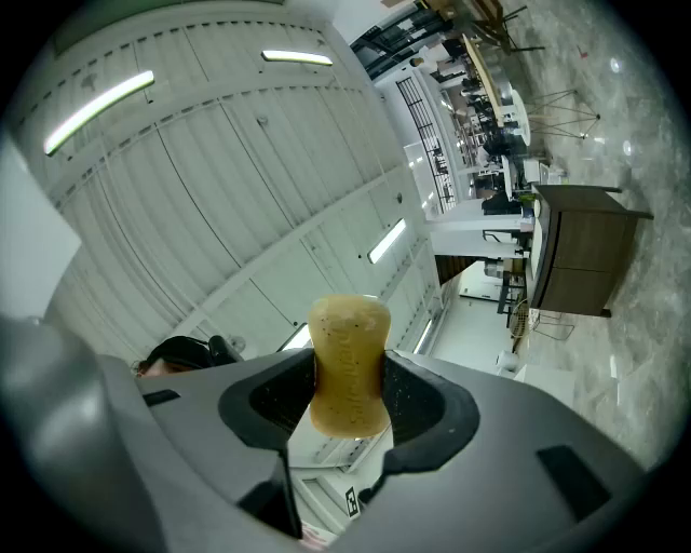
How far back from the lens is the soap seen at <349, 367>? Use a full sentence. From the lens, the soap seen at <349, 367> is about 0.08 m away.
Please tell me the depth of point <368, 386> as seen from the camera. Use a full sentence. Point <368, 386> appears at a camera distance of 0.08 m.
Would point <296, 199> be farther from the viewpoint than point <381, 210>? no
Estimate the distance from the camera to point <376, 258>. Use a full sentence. The camera is separated from point <376, 258> by 2.31 m.
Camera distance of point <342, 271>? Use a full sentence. The camera is separated from point <342, 271> by 2.29 m.
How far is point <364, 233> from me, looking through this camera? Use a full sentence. From the look of it, point <364, 233> is 2.55 m from the camera.
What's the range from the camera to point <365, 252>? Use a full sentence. Point <365, 252> lies at roughly 2.59 m from the camera.
